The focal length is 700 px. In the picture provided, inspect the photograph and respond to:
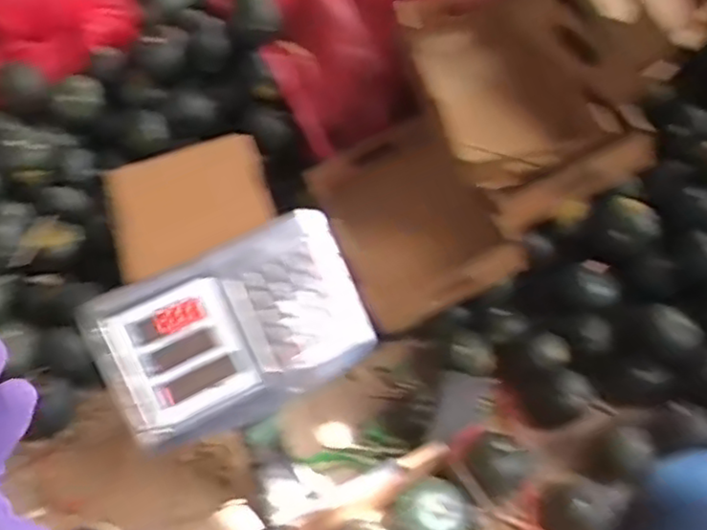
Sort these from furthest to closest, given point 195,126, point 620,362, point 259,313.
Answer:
point 195,126 → point 620,362 → point 259,313

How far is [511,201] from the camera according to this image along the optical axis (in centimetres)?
104.6

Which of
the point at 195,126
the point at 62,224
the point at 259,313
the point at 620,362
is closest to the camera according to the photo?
the point at 259,313

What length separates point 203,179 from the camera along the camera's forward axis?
3.326ft

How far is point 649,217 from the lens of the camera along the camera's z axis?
0.99 m

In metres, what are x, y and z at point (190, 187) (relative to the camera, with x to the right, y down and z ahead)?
(-0.239, -0.113, 1.009)

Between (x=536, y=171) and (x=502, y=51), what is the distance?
9.34 inches

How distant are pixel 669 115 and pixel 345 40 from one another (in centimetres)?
50.1

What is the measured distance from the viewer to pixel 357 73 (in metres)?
1.06

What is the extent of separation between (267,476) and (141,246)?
1.226 ft

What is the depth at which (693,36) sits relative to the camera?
97.1 centimetres

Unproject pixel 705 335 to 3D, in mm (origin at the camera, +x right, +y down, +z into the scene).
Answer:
(465, 93, 948)

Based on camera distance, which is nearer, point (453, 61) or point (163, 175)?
point (163, 175)

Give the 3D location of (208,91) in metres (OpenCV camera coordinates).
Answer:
(-0.247, -0.295, 1.171)

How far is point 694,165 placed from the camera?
103.4 centimetres

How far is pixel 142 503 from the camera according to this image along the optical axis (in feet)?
3.01

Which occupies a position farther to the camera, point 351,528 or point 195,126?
point 195,126

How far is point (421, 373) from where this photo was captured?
3.494ft

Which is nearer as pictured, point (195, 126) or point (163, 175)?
point (163, 175)

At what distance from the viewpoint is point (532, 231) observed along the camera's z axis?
1059mm

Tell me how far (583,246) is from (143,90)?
2.547ft

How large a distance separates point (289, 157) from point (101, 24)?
0.45 metres

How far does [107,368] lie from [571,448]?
621 mm
